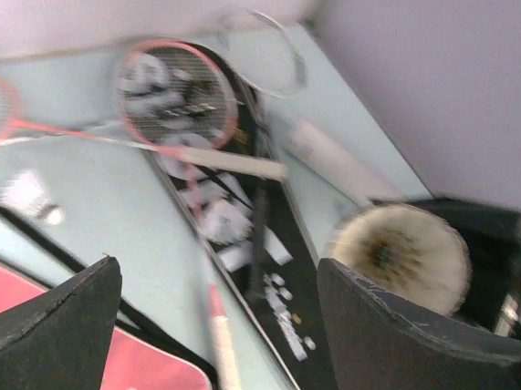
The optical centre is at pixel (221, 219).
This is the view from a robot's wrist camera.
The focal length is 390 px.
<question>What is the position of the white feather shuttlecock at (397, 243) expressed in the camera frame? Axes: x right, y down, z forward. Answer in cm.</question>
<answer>(9.7, 1.3, 21.6)</answer>
